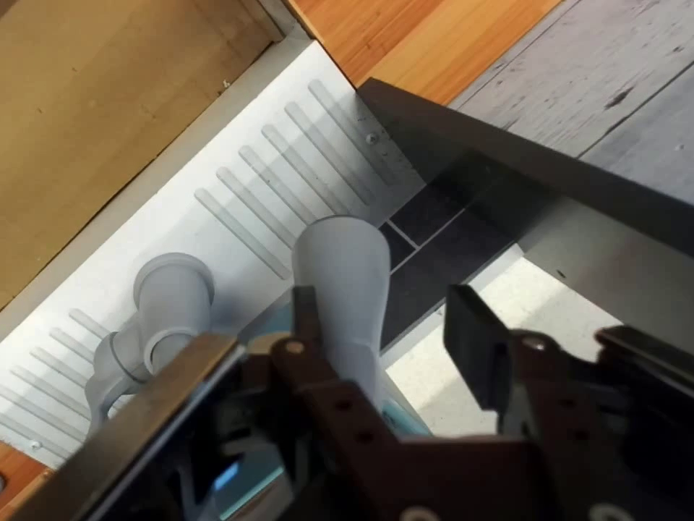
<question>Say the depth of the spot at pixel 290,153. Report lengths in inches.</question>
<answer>It's 12.5 in away.</answer>
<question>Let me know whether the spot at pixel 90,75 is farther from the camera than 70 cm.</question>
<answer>Nope.</answer>
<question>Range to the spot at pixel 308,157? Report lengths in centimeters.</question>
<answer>32.1 cm from the camera.</answer>
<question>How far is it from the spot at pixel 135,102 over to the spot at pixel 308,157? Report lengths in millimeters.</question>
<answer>roughly 147 mm</answer>
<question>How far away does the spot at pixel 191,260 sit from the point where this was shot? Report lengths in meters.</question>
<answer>Roughly 0.329 m.</answer>
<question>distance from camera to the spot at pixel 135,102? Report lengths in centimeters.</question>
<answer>Looks like 37.1 cm.</answer>
